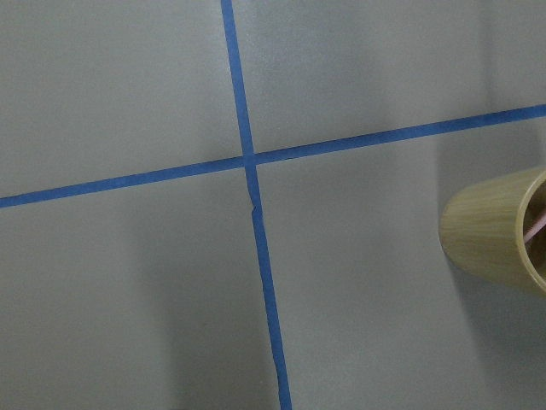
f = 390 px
Where along the depth axis is the surface at <418, 340>, counting from the camera in meters? Roughly is fine.
0.34
Where along the depth axis is the surface at <417, 43>, counting from the camera in meters? Roughly is fine.
0.34
Where along the depth axis is the surface at <62, 240>, counting from the camera in meters? Roughly is fine.
0.37
Where along the depth axis is the surface at <239, 184>, counting from the camera in meters? Roughly is fine.
0.35
